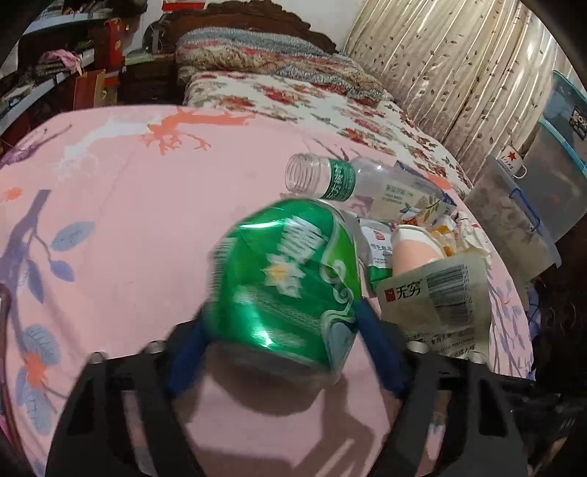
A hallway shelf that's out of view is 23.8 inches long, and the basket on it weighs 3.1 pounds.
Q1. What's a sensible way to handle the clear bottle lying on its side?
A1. Grip it gently around the middle and keep it steady so it doesn't roll.

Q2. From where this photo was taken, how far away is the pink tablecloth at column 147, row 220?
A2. 15.5 cm.

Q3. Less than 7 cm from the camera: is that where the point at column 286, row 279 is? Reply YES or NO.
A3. NO.

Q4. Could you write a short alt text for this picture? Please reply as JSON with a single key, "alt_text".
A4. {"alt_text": "A gripper's dark fingers around a shiny green object with a pale flower design, above a pink patterned surface with other items beside it and a bed behind."}

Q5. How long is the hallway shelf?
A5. The hallway shelf is 23.8 inches long.

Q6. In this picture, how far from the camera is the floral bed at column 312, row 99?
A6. 86.5 cm.

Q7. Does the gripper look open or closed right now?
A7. Partly open, around an object

